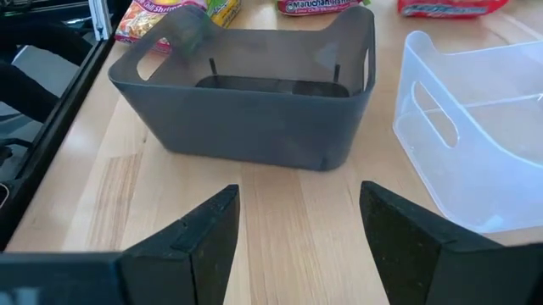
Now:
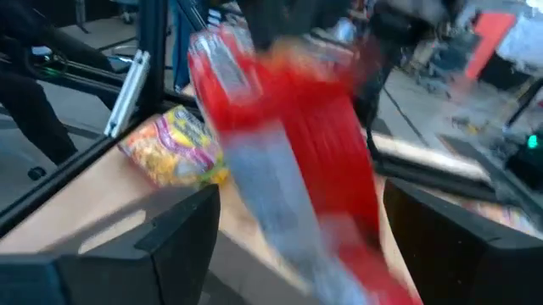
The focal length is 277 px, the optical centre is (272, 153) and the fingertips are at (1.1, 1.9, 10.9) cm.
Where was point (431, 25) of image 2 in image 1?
out of view
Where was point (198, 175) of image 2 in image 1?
[198, 22]
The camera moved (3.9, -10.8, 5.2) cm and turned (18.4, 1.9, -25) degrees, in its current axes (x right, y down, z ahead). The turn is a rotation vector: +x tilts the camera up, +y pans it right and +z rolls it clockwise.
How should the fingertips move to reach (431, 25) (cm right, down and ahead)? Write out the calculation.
In image 1: out of view, so can't triangulate
Depth by eye: about 19.2 cm
Right of the camera: about 11.2 cm
Down from the camera: about -9.0 cm
Offset = (right, down, depth) - fingertips = (11.2, -9.0, 19.2) - (1.1, 1.9, 10.9) = (10.1, -10.9, 8.3) cm
Between the fingers? no
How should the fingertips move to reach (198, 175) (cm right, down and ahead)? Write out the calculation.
In image 1: (198, 22)
Lens distortion: small
Corrected for the turn = (198, 22) rotated by (-18.4, -1.9, 25) degrees = (235, 98)
Parallax in y = 98 - 175 = -77 px
Pixels from centre = 98 - 153 = -55 px
Depth = (focal length * move down - pixels from centre * move ahead) / parallax = (277 * (-10.8) - (-55) * 5.2) / (-77) = (-2991.6 - (-286)) / (-77) = -2705.6 / (-77) = 35.1 cm
Right of the camera = (x - centre x) * depth / focal length = (198 - 272) * 35.1 / 277 = -9.4 cm
Down from the camera = (y - centre y) * depth / focal length = (175 - 153) * 35.1 / 277 = 2.8 cm
Offset = (right, down, depth) - fingertips = (-9.4, 2.8, 35.1) - (1.1, 1.9, 10.9) = (-10.5, 0.9, 24.2) cm
Between the fingers? no
